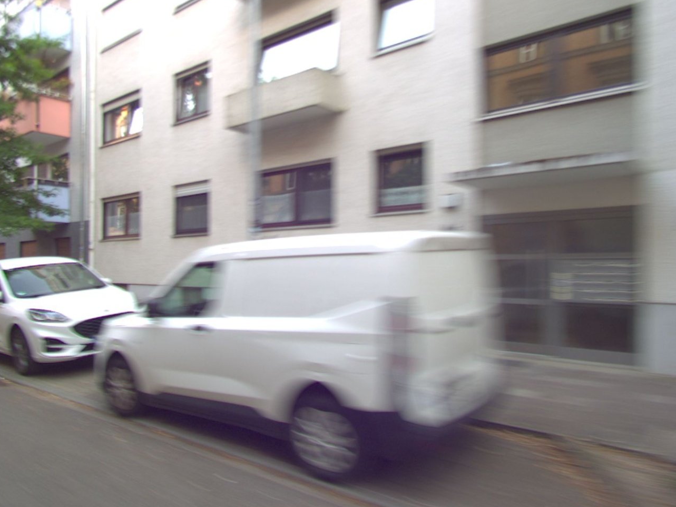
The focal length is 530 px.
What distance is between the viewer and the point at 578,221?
741cm

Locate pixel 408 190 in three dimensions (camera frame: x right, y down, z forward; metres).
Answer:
(1.18, -1.05, 9.17)

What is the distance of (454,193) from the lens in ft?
27.4

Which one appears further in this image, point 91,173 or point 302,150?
point 91,173

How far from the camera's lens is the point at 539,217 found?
7697 millimetres

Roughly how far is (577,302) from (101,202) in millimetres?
13149

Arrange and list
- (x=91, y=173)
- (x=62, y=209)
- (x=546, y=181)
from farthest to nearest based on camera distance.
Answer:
(x=91, y=173) → (x=62, y=209) → (x=546, y=181)

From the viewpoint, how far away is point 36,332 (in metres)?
6.97

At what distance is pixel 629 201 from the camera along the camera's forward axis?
7020mm

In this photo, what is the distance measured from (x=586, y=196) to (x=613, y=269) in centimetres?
105

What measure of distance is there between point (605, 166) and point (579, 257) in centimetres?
119

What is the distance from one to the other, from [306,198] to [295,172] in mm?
572

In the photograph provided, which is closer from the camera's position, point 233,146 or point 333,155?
point 333,155

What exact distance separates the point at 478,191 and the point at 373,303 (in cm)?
516

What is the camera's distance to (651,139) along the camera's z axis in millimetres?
6794

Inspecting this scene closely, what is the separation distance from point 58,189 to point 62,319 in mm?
10636

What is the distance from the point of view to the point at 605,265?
7033 millimetres

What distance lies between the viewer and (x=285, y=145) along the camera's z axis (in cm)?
1057

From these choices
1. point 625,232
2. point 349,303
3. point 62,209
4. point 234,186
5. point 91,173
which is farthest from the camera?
point 91,173

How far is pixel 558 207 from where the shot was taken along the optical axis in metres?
7.53

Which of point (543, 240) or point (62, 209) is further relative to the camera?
point (62, 209)

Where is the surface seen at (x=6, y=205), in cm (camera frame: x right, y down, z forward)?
(-847, -118, 1287)

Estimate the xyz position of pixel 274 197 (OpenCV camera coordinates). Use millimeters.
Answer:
(-1365, -1151, 11173)
